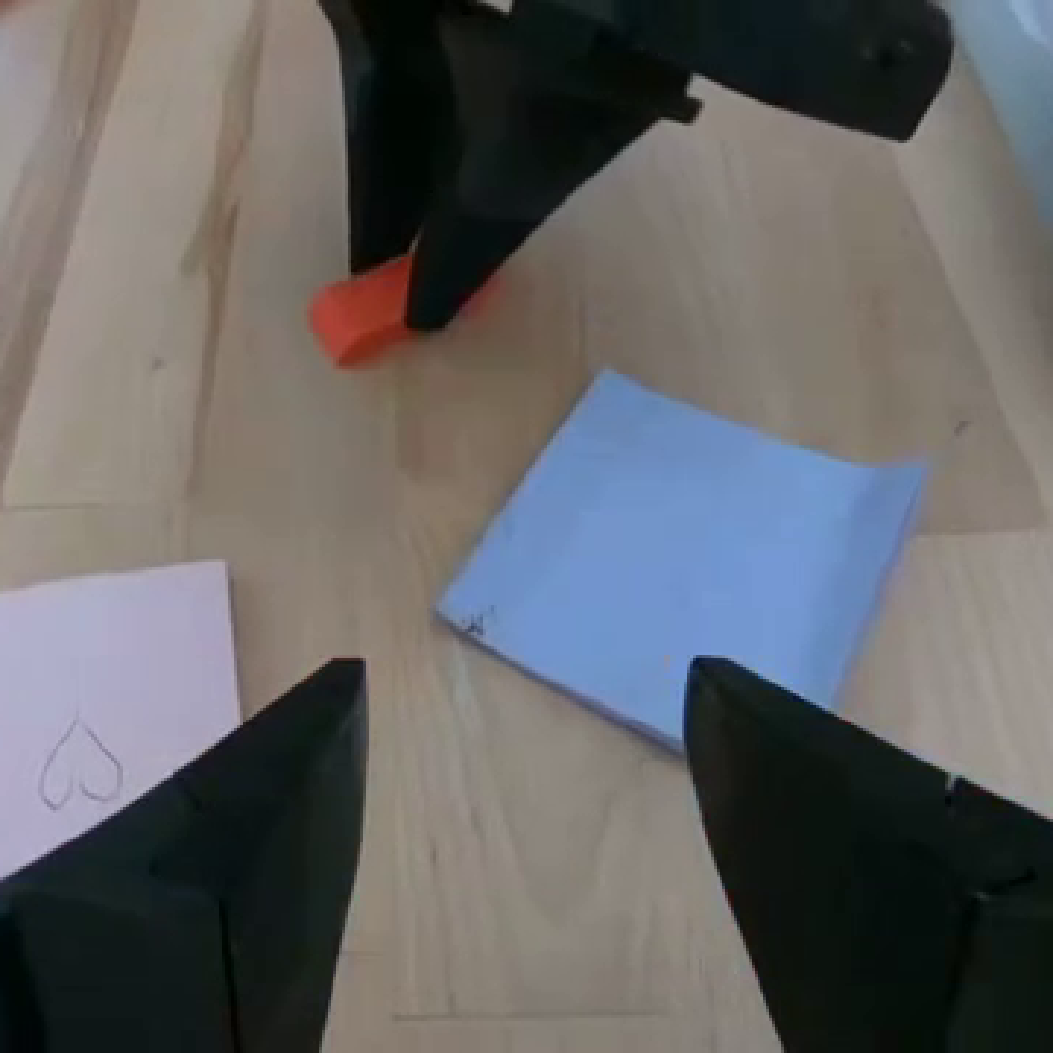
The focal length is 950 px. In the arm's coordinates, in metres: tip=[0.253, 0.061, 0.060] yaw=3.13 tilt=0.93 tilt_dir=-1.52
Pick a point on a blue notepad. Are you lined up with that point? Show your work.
Blue notepad: at (680, 586)
Spot straight below the gripper: (529, 853)
Gap right in the image: about 0.033 m
Gap up in the image: about 0.051 m
Image right, in the arm's axes = (cos(yaw), sin(yaw)) = (cos(3.13), sin(3.13)) = (-1.000, 0.012)
Image up, in the arm's axes = (-sin(yaw), cos(yaw)) = (-0.012, -1.000)
Move = gap right * image right + gap up * image up = 0.033 * (-1.000, 0.012) + 0.051 * (-0.012, -1.000) = (-0.034, -0.051) m
Target = tip + move = (0.253, 0.061) + (-0.034, -0.051) = (0.219, 0.010) m
Length of the move = sqrt((-0.034)^2 + (-0.051)^2) = 0.061 m
Lined up (within 0.02 m)? 0.061 >= 0.02, so no
